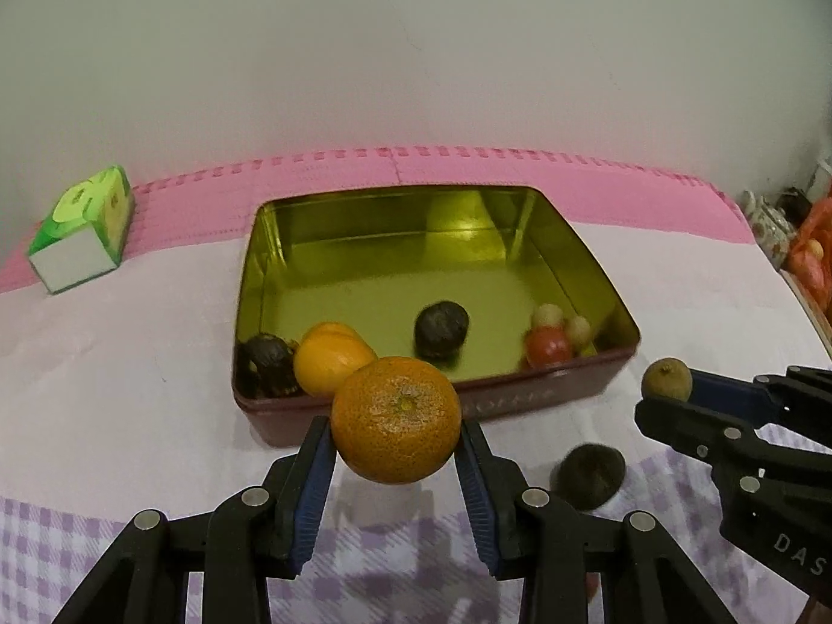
> In a left-right flipped copy of this picture, which side would the orange at (396,412) be on relative to the red tomato at (547,344), right or left?
right
> Does the orange at (396,412) fall short of being as close to the camera as the red tomato at (547,344)?
no
> Of the statements the orange at (396,412) is nearer or the red tomato at (547,344) is nearer, regarding closeness to the lens, which one is an error?
the red tomato is nearer
> To give the red tomato at (547,344) more sideways clearance from the orange at (396,412), which way should the red tomato at (547,344) be slid in the image, right or left?
right
